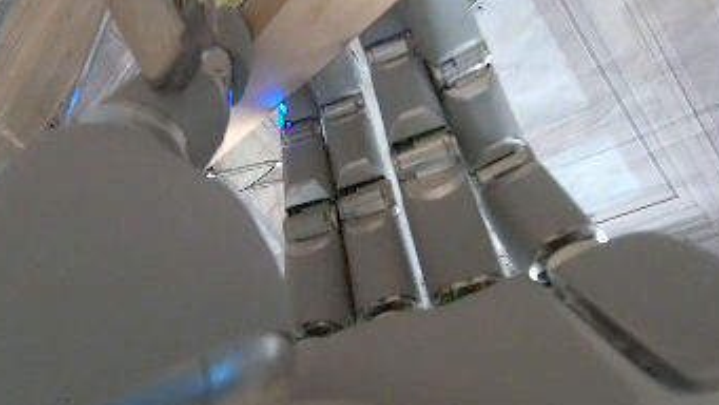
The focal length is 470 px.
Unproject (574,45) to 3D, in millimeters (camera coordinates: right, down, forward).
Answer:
(221, -152, 531)

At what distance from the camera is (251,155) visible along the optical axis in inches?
29.63

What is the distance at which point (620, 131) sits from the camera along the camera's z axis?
0.567 meters

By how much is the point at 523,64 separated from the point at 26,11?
0.544 meters

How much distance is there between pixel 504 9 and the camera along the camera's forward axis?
0.533 m

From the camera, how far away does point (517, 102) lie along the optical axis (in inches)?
22.95

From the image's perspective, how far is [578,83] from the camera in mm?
550

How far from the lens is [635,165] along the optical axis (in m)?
0.584

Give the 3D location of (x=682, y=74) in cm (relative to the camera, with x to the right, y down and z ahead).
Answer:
(31.6, -11.7, 51.6)

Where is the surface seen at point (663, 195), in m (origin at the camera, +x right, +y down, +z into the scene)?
(0.344, -0.008, 0.595)

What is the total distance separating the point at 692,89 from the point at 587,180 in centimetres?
13.4

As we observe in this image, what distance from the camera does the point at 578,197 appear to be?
62.8 centimetres

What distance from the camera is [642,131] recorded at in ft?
1.837

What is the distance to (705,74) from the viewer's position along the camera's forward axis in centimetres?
51.1
